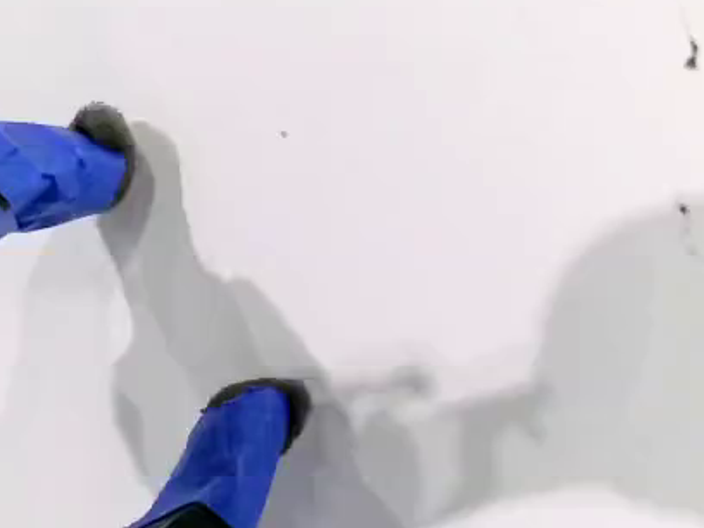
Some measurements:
- If I'm looking through this camera, how far away is the surface at (692, 140) (meters)?
- 0.112 m
- What depth does the camera see the surface at (599, 382) at (meters)?
- 0.121 m
- Along the viewing direction, how far away is the surface at (213, 144) (meters)?
- 0.136 m
- The surface at (235, 230) to the surface at (368, 440), how far (meters)?
- 0.044 m
- Estimate the true distance between the surface at (599, 382) and the surface at (213, 144). Measure in meters.
- 0.075 m
